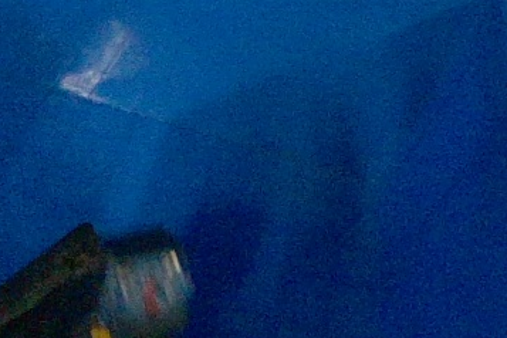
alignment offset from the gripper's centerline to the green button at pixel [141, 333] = 67 mm left and 126 mm down
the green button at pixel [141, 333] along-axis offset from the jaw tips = 79 mm
